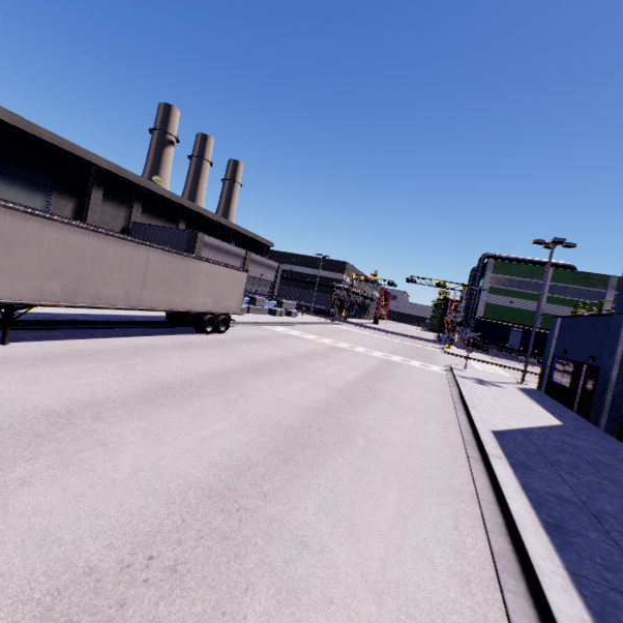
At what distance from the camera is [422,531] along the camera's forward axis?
5.15 metres

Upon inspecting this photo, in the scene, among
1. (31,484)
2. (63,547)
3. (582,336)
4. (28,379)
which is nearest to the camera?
(63,547)

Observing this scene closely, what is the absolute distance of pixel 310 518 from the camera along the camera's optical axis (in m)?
4.88

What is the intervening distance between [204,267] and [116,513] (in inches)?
538

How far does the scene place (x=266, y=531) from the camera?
4444mm

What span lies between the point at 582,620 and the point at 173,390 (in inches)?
333

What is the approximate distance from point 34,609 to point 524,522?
6.47 meters

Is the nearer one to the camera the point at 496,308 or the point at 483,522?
the point at 483,522

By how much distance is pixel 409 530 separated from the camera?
5.11m

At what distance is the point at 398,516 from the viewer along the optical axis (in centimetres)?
539

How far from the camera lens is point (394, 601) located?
149 inches

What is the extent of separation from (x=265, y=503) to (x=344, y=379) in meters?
9.60

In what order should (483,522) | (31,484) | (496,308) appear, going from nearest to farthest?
1. (31,484)
2. (483,522)
3. (496,308)

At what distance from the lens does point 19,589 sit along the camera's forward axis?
305 cm

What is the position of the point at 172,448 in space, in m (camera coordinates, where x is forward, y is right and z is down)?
(5.97, -2.51, 2.46)

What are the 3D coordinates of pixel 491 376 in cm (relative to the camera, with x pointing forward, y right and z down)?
(2401, 1288, 463)

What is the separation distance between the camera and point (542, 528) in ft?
17.9

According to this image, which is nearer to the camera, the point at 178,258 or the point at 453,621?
the point at 453,621

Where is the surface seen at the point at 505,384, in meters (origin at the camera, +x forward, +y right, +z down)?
(21.30, 12.34, 4.64)

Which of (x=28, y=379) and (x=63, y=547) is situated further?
(x=28, y=379)

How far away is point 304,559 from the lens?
4.12 metres

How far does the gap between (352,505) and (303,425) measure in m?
3.00

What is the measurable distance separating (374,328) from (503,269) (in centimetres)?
2285
